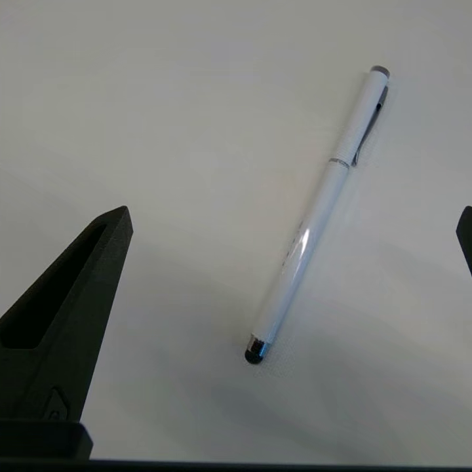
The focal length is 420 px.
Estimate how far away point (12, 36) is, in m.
0.24
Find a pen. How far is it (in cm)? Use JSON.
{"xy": [314, 210], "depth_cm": 19.9}
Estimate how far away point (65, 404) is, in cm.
8.3
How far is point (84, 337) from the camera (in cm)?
9.3
